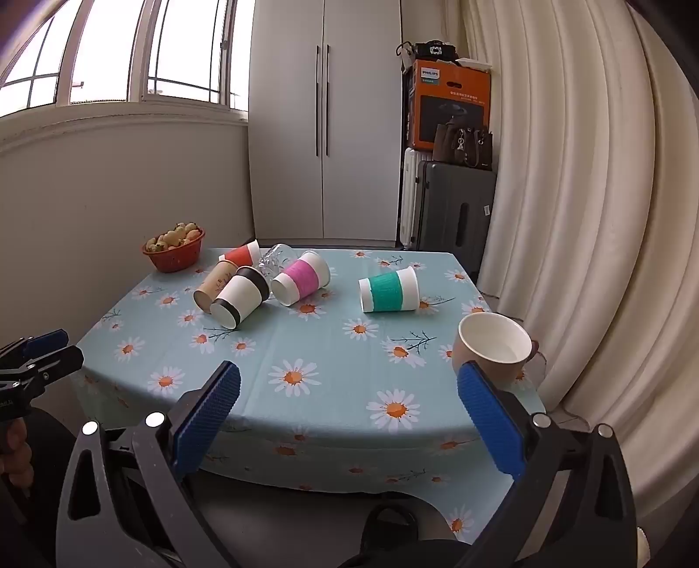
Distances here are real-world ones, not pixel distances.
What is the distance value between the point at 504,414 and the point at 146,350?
0.467 m

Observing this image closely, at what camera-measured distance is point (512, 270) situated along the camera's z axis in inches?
40.30

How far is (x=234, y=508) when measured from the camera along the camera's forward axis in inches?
17.31

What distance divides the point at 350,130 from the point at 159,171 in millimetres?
1135

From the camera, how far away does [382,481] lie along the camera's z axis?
0.327 metres

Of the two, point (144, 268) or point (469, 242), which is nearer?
point (144, 268)

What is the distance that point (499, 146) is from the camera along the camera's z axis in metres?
1.056

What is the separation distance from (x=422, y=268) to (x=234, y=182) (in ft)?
4.565

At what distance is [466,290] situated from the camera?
50.7cm

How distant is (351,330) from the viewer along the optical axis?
0.406 metres

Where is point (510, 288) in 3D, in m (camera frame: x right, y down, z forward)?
(0.739, -0.010, 1.048)

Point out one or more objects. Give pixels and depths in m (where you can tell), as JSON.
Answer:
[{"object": "pink-banded cup", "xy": [300, 277], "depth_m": 0.447}, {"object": "beige cup", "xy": [494, 347], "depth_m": 0.321}, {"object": "brown paper cup", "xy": [214, 284], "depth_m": 0.425}, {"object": "clear glass", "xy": [274, 258]}, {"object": "white wardrobe", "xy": [325, 122], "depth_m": 1.434}, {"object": "teal-banded cup", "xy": [388, 289], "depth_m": 0.413}]

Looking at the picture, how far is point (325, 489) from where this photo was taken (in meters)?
0.364

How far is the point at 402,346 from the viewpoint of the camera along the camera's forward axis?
1.225ft

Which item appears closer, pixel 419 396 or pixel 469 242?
pixel 419 396

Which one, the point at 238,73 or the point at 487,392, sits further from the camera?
the point at 238,73

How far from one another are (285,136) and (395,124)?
27.66 inches

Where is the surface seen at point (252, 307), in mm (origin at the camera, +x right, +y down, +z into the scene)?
(-152, 28, 417)
